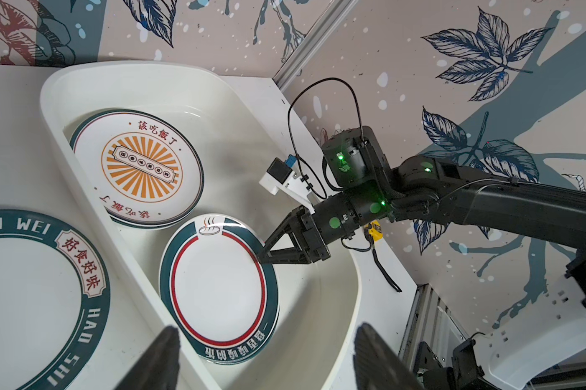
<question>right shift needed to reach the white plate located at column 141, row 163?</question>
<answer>No</answer>
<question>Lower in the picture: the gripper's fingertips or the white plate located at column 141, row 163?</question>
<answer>The gripper's fingertips</answer>
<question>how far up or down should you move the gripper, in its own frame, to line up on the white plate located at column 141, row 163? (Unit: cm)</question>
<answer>Down by 8.2 centimeters</answer>
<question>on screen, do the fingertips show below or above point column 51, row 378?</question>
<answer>Above</answer>
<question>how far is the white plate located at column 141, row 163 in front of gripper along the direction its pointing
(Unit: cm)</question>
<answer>31.2 centimeters</answer>
